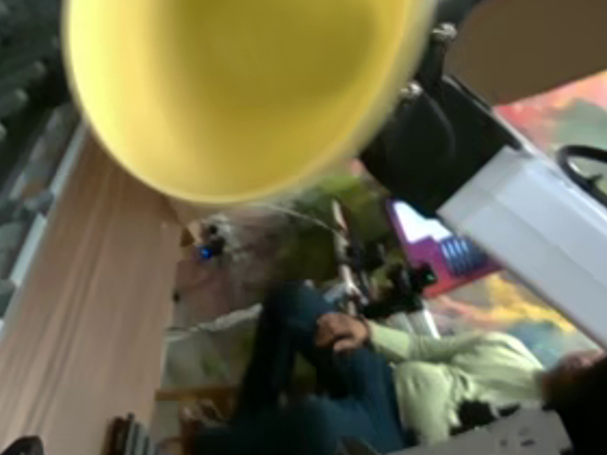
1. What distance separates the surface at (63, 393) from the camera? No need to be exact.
The camera is 56 cm from the surface at (63, 393).
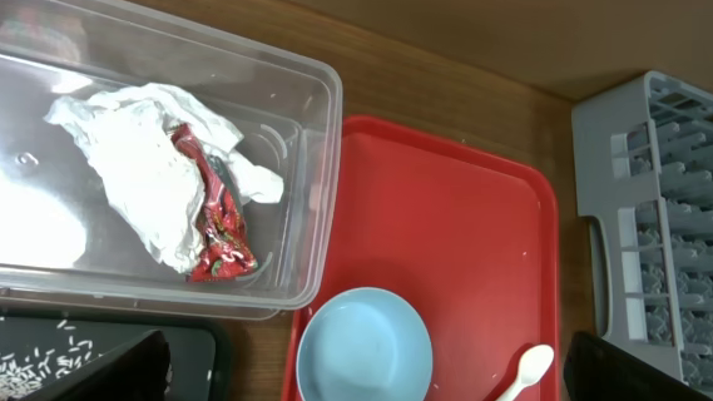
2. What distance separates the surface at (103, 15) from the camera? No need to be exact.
The camera is 28 cm from the surface at (103, 15).
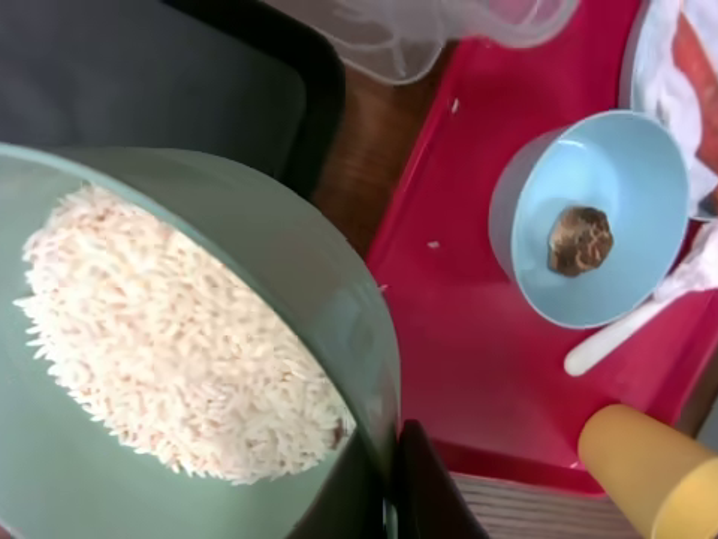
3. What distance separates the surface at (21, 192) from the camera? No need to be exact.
The camera is 10 cm from the surface at (21, 192).
